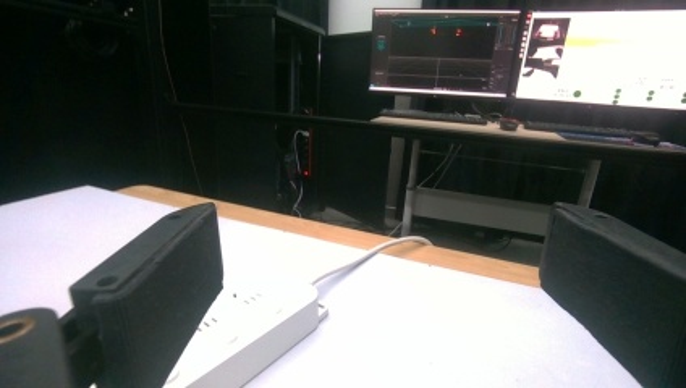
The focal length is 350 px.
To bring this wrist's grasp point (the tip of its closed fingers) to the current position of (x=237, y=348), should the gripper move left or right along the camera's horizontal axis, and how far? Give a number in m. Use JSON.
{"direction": "left", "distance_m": 0.079}

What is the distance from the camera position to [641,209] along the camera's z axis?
188.2 centimetres

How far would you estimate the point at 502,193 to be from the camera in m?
2.06

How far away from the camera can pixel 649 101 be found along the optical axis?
4.485 ft

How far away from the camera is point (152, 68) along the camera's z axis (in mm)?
1344

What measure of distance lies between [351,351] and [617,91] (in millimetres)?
1662

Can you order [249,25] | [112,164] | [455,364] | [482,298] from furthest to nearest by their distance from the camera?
[249,25]
[112,164]
[482,298]
[455,364]

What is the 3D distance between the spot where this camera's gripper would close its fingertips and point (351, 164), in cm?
219.6

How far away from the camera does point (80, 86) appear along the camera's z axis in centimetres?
118.9

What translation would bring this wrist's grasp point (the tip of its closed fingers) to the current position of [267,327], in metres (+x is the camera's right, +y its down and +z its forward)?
(-0.063, 0.091, 0.144)

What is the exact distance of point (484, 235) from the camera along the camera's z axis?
224.1cm

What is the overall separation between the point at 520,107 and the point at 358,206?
1108 millimetres

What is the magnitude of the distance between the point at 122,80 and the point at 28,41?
0.29 m

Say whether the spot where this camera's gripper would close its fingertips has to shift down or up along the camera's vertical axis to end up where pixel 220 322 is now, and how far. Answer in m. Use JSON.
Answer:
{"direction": "down", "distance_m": 0.088}

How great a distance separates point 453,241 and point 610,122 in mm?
1003

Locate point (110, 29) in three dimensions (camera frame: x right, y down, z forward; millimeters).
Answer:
(-839, -594, 1263)

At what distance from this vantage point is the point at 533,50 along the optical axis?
1.49m

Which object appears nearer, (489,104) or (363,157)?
(489,104)

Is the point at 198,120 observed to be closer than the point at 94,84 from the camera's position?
No

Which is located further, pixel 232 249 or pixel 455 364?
pixel 232 249

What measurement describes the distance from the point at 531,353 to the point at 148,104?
150.7 cm

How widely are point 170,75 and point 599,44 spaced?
1746 mm

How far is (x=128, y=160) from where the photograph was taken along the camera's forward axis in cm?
139.5

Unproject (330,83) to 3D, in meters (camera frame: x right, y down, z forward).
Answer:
(-0.074, -0.698, 2.221)

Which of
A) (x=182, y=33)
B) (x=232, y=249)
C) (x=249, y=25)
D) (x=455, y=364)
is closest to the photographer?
(x=455, y=364)

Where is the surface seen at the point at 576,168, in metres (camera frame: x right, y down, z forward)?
(1.258, -0.133, 1.876)

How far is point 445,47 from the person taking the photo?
5.208ft
